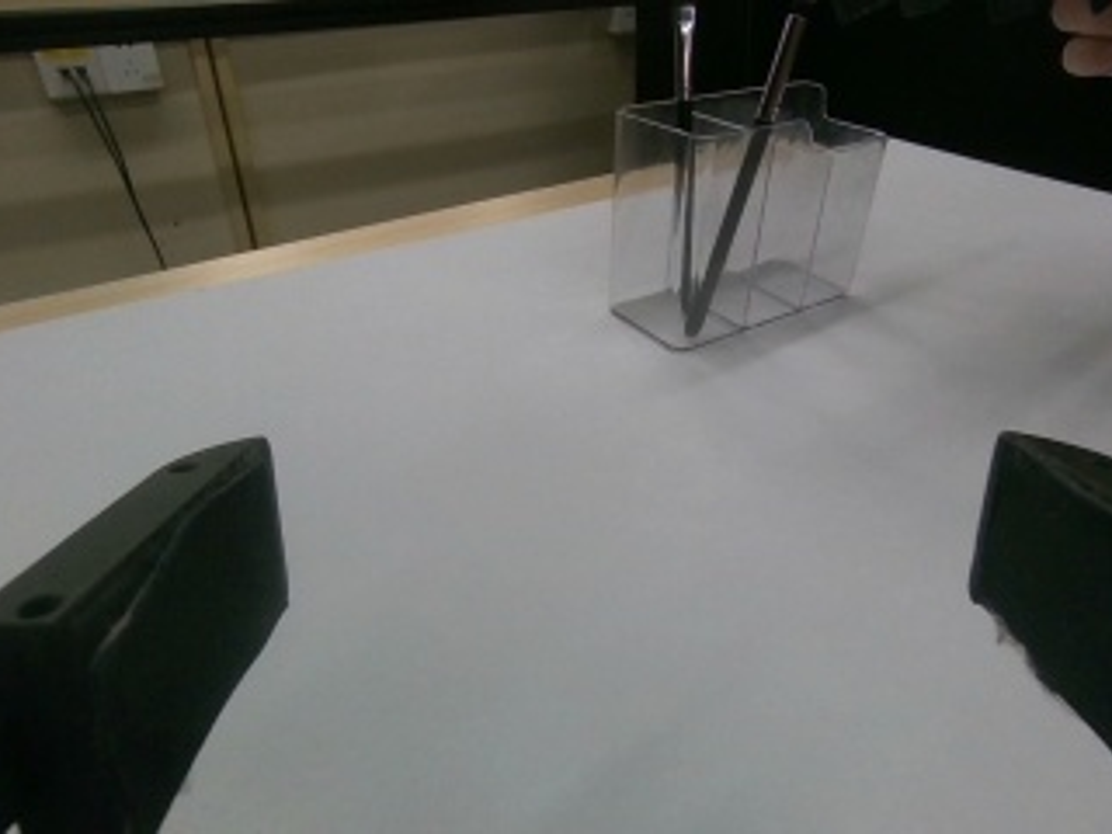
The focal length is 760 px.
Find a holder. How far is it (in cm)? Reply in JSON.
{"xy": [745, 199], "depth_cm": 32.9}
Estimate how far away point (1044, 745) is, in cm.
19.2
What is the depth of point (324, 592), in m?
0.234
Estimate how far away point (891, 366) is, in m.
0.349
